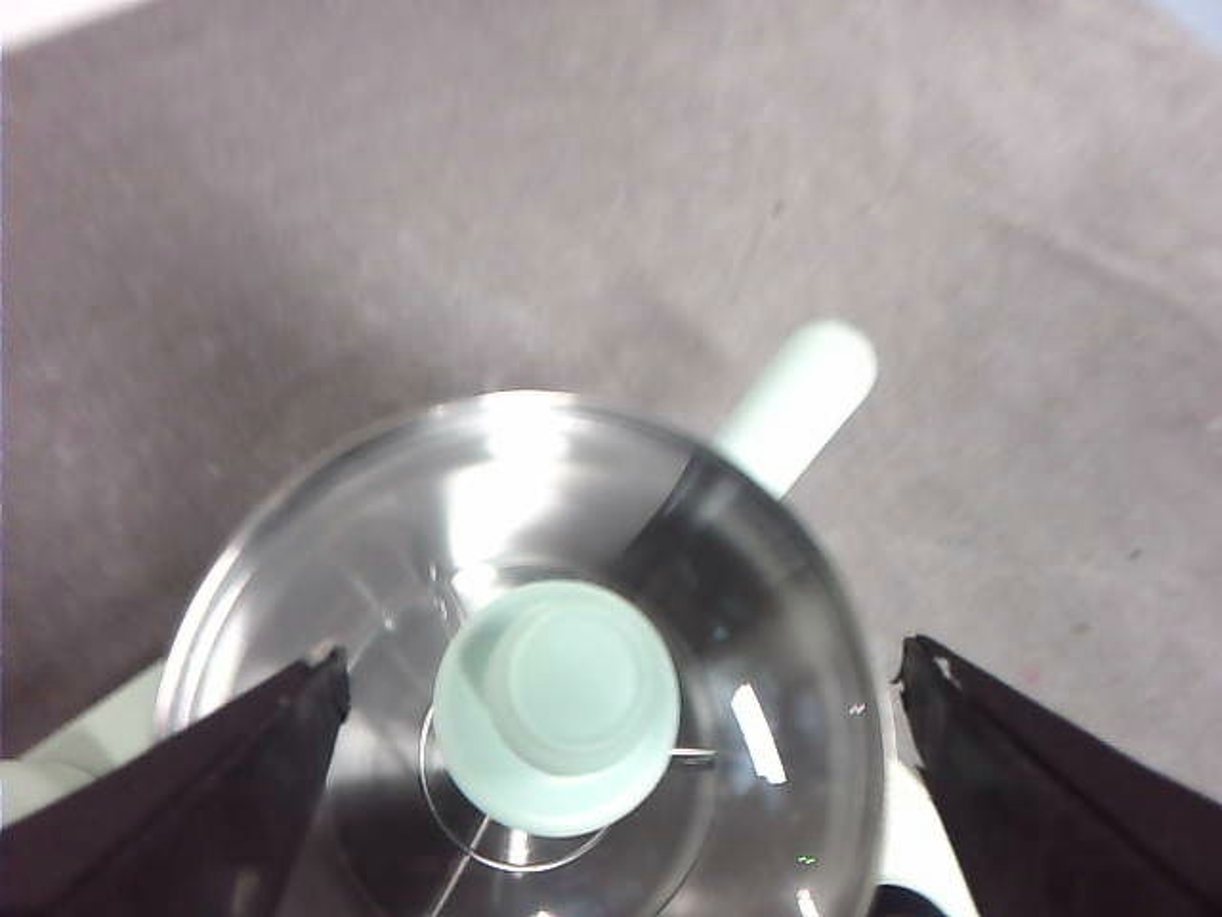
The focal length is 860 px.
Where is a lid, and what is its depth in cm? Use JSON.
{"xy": [422, 530], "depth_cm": 21.6}
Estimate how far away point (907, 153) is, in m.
0.490
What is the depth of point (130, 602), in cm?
31.8
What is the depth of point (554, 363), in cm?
39.2
